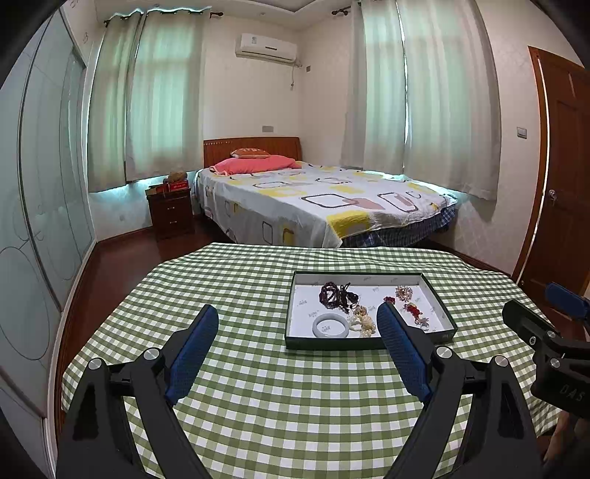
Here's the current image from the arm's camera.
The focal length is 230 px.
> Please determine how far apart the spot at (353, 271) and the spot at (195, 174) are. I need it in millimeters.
About 2315 mm
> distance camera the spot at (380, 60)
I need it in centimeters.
About 156.3 cm
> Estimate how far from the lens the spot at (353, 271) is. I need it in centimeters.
About 60.2 cm
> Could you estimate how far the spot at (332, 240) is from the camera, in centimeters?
About 80.0 cm
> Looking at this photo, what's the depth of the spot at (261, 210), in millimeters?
About 1152 mm
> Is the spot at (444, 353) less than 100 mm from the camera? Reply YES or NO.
YES
